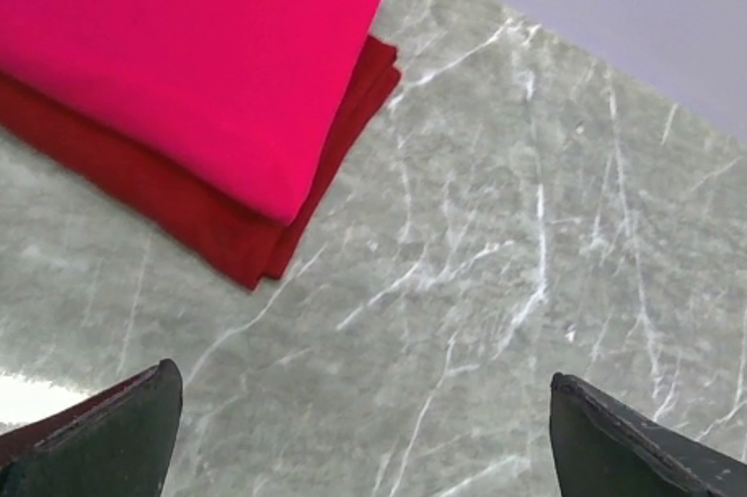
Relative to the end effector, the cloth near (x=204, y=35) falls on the left.
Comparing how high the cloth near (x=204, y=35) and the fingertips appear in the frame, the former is higher.
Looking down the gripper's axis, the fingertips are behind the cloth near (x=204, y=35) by 10.3 inches.
